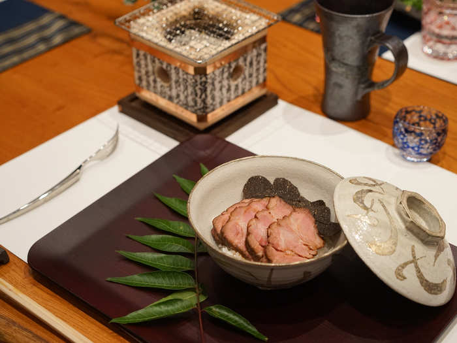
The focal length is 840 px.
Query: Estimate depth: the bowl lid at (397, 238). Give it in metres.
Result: 0.68 m.
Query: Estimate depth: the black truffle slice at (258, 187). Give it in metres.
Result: 0.77 m.
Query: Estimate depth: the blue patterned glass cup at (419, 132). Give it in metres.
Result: 0.88 m.
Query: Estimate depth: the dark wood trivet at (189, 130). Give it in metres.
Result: 0.94 m.
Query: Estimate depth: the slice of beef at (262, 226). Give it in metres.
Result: 0.71 m.
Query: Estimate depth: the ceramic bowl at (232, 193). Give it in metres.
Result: 0.78 m.
